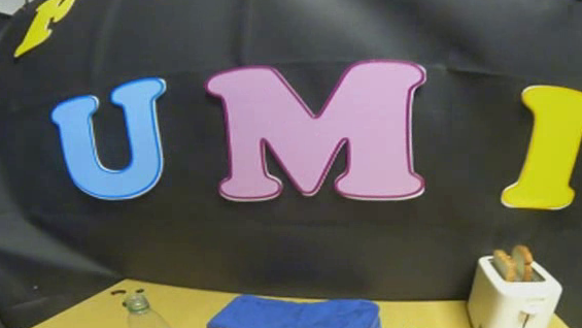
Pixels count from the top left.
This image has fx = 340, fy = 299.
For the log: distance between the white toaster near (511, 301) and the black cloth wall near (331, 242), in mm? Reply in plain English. distance from the white toaster near (511, 301) to the black cloth wall near (331, 242) is roughly 373 millimetres
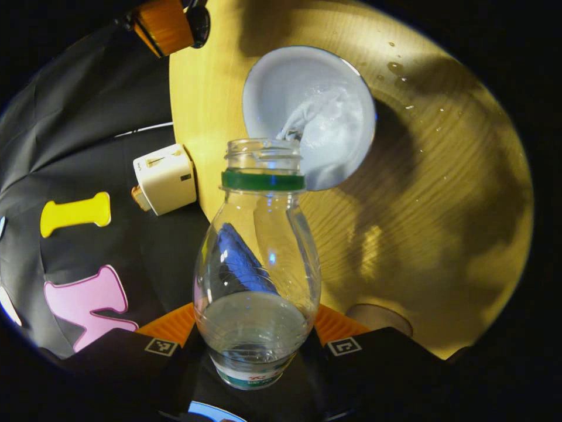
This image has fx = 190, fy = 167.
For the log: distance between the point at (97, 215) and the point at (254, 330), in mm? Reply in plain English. distance from the point at (97, 215) to the point at (254, 330) is roughly 615 millimetres
